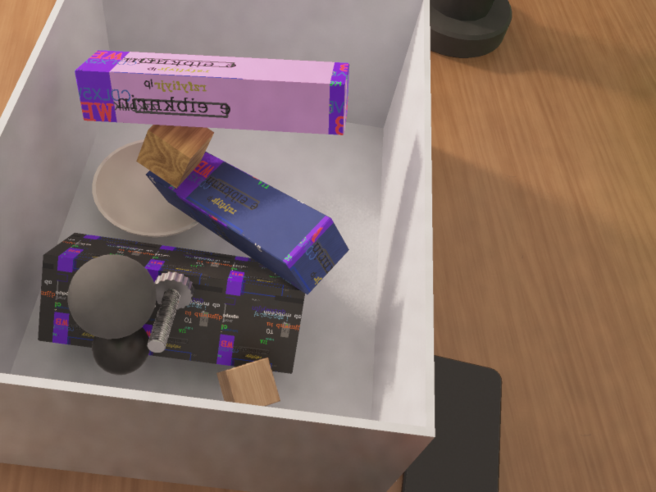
(1) Which is nearer in depth, the surface at (301, 332) or the box @ (258, 220)?
Solution: The box @ (258, 220)
(2) Which is nearer in depth, the surface at (375, 384) or the ball @ (111, 296)?
Solution: The ball @ (111, 296)
(3) Which is nearer in depth, the surface at (400, 457) or the surface at (15, 143)?
Solution: The surface at (400, 457)
(4) Which is nearer in depth, the block @ (249, 384) or the surface at (457, 15)?
Solution: The block @ (249, 384)
(5) Tell me the distance from the camera to the surface at (191, 70). Give it in inches.
Solution: 19.8 inches
(6) What's the distance to the surface at (325, 489) from the camera position? Give it in inches.
Solution: 19.3 inches
